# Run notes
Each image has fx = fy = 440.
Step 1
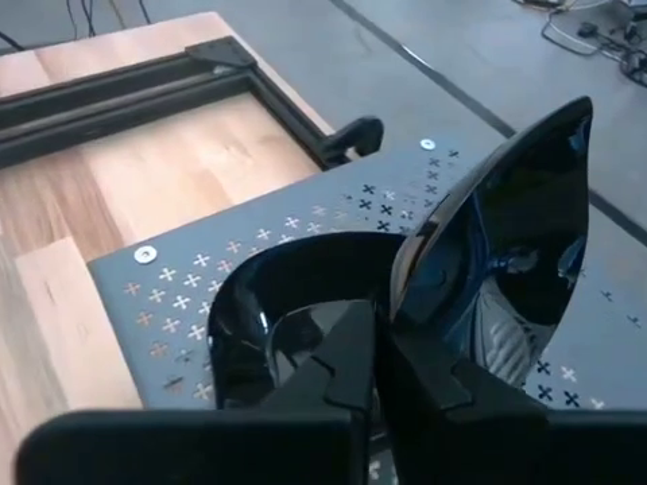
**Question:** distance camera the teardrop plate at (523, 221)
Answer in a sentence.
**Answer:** It's about 10.7 cm away.

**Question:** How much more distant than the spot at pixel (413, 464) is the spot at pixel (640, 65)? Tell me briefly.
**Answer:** About 221.7 cm.

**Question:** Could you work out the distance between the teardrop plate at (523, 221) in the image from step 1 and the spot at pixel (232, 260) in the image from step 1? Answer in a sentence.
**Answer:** It's about 13.4 cm.

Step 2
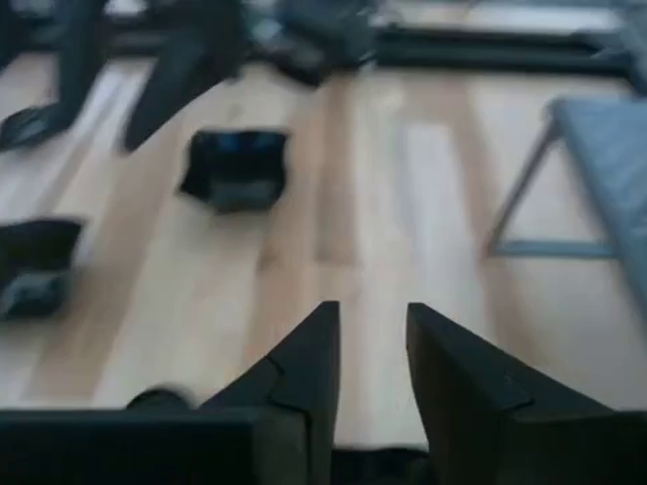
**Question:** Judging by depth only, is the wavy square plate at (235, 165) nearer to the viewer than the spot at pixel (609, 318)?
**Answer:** No

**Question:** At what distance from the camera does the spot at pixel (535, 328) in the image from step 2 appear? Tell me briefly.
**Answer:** About 31.5 cm from the camera.

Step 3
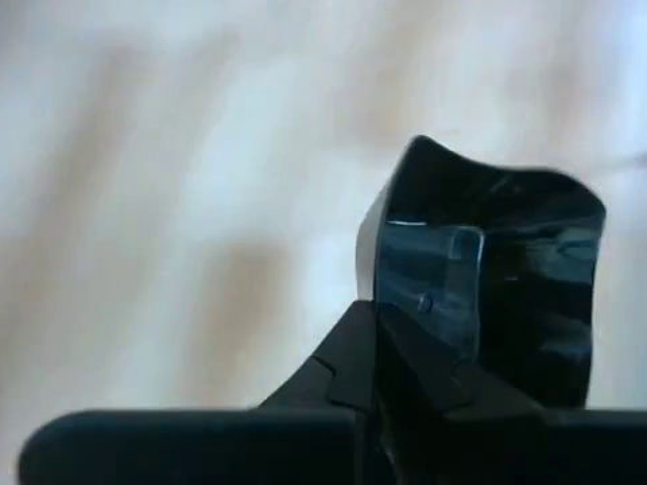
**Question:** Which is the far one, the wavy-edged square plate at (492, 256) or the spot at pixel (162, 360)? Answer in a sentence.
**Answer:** That would be the spot at pixel (162, 360).

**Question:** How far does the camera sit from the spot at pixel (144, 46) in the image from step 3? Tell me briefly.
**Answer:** Estimated at 21.0 cm.

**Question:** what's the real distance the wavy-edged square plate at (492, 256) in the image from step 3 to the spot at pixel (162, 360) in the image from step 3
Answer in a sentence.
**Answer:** The distance is about 15.3 cm.

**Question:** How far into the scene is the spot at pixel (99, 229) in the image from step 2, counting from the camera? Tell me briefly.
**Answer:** Looks like 36.4 cm.

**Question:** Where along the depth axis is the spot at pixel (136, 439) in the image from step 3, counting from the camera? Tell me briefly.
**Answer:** Somewhere near 3.6 cm.

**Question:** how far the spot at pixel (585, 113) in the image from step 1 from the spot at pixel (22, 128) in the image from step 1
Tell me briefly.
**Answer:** Around 47.5 cm, point to point.

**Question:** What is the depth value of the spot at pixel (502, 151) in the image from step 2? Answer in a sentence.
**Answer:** It's roughly 43.8 cm from the lens.

